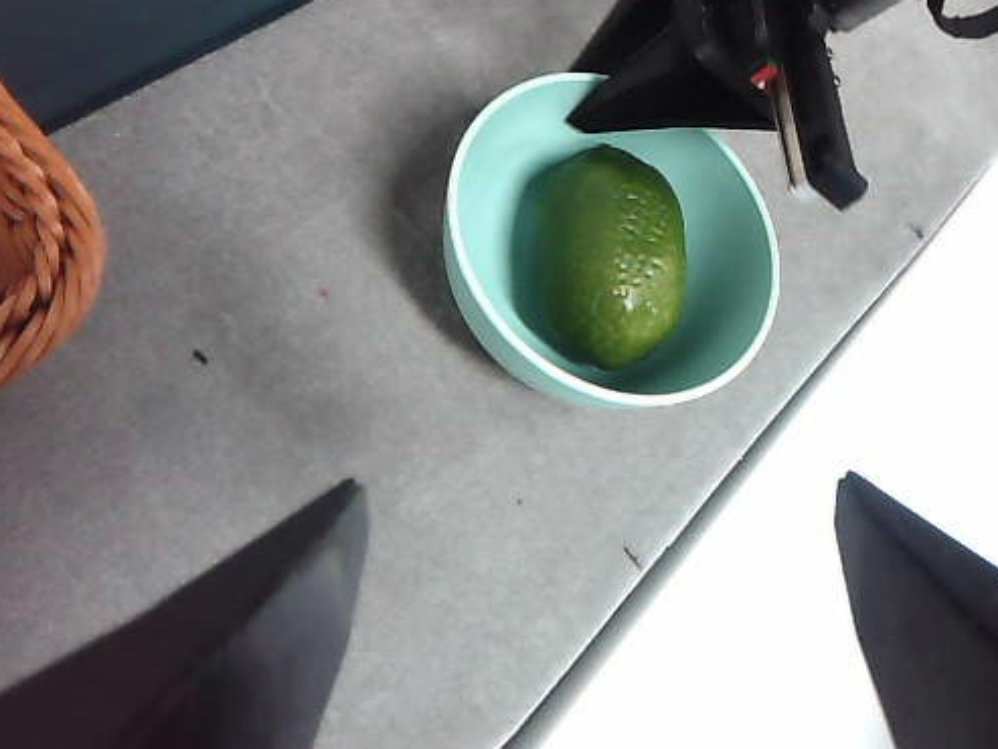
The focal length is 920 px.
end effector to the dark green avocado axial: 19.0 centimeters
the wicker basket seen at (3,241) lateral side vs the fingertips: left
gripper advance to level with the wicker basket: 11.8 centimeters
